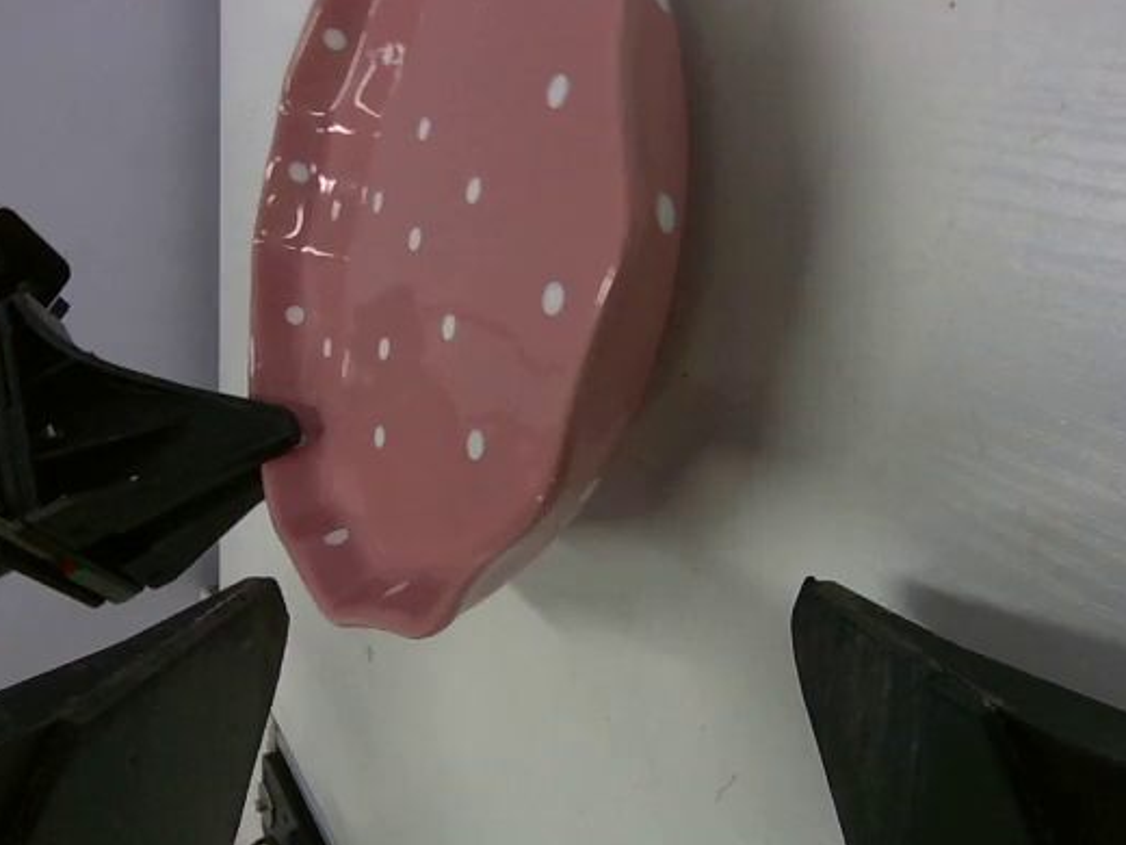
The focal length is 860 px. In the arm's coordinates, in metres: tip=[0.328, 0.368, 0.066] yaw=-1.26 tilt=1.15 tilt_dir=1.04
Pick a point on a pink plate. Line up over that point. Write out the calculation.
Pink plate: pixel (466, 241)
Spot straight below the gripper: (770, 556)
Error right in the image ≈ -0.070 m
Error up in the image ≈ 0.073 m
Image right, in the arm's axes = (cos(yaw), sin(yaw)) = (cos(-1.26), sin(-1.26)) = (0.306, -0.952)
Image up, in the arm's axes = (-sin(yaw), cos(yaw)) = (0.952, 0.306)
Move = error right × image right + error up × image up = -0.070 × (0.306, -0.952) + 0.073 × (0.952, 0.306) = (0.048, 0.089) m
Target = tip + move = (0.328, 0.368) + (0.048, 0.089) = (0.376, 0.457) m
Distance to move = √(0.048² + 0.089²) = 0.101 m
Lined up to begin with (within 0.02 m)? 0.101 ≥ 0.02, so no
